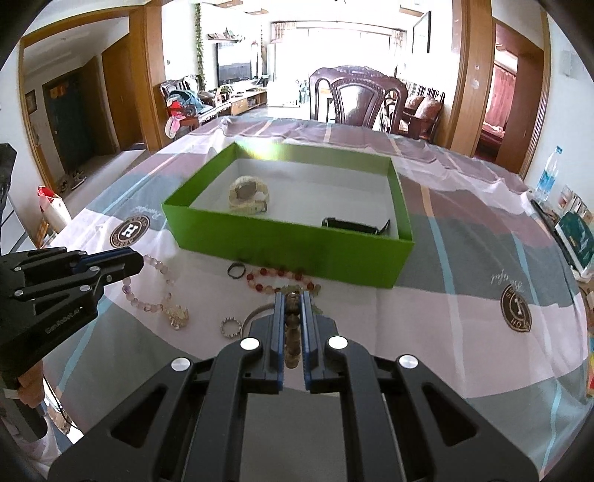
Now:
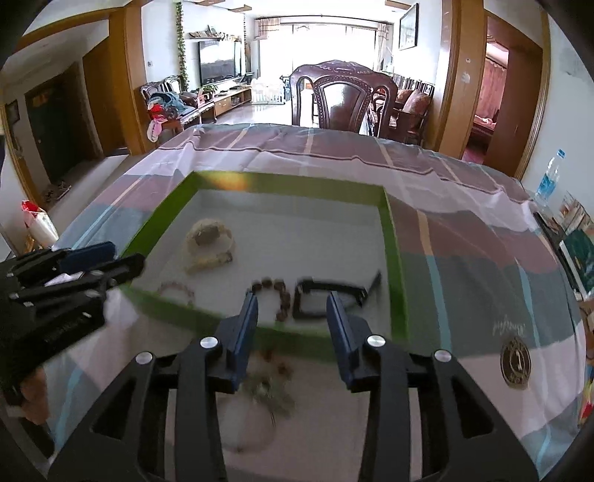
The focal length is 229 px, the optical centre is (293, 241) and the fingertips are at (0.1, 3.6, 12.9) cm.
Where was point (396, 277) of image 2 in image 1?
[404, 223]
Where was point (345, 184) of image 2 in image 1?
[361, 155]
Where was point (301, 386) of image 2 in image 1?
[327, 300]
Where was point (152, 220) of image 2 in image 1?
[192, 180]
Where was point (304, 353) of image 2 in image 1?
[328, 275]
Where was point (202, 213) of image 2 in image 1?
[240, 174]
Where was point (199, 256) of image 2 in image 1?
[239, 203]
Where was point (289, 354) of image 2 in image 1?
[316, 276]
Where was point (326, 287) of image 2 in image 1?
[346, 224]
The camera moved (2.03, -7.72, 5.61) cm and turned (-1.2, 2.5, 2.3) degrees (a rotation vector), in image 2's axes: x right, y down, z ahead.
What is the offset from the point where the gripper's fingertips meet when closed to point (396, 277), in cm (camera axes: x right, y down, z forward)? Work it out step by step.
Same point in image 1: (404, 223)
Lens distortion: too large to triangulate
Depth ≈ 18.8 cm
Right of the camera ≈ 9.1 cm
Down from the camera ≈ 3.2 cm
From the fingertips = (right, down, depth) - fingertips = (9.1, 3.2, 18.8) - (0.1, 3.6, 12.9) = (9.0, -0.4, 5.9) cm
Between the fingers? no
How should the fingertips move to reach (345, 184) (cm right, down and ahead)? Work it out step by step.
Same point in image 1: (361, 155)
Lens distortion: too large to triangulate
Depth ≈ 28.4 cm
Right of the camera ≈ 6.7 cm
Down from the camera ≈ -7.4 cm
From the fingertips = (right, down, depth) - fingertips = (6.7, -7.4, 28.4) - (0.1, 3.6, 12.9) = (6.6, -11.0, 15.5) cm
Between the fingers? no
